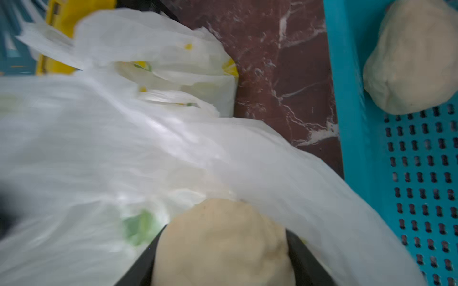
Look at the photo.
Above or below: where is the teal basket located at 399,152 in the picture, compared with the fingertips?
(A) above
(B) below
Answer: (A)
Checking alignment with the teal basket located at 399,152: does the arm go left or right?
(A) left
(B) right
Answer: (B)
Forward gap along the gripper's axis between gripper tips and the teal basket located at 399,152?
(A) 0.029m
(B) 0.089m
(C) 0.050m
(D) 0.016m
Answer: (B)
